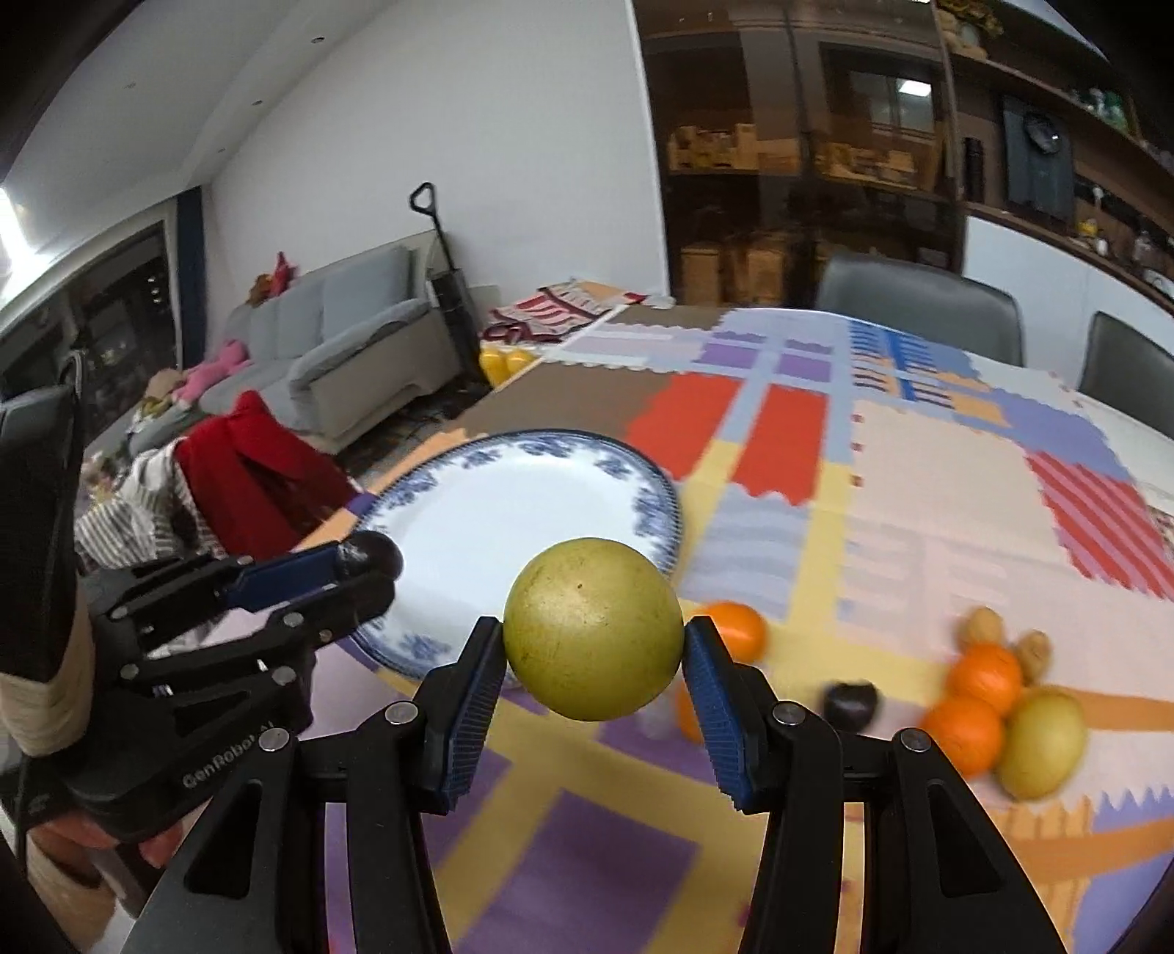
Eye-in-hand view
**Question:** Suppose a depth sensor's output is colored so far things are bright and near things are dark. Which of the dark plum or the large yellow-green fruit near x=593, y=630 shows up brighter?
**Answer:** The dark plum.

**Question:** If the dark plum slid into the large yellow-green fruit near x=593, y=630, which way would the large yellow-green fruit near x=593, y=630 get knocked from the camera's view, right or left?
**Answer:** Left.

**Question:** Swinging the camera left or right: which one points it more away from the dark plum?
**Answer:** Left.

**Question:** If the dark plum and the large yellow-green fruit near x=593, y=630 were slid sideways until both sat on one line of sight from the camera, which would be hidden behind the other, the dark plum or the large yellow-green fruit near x=593, y=630?
**Answer:** The dark plum.

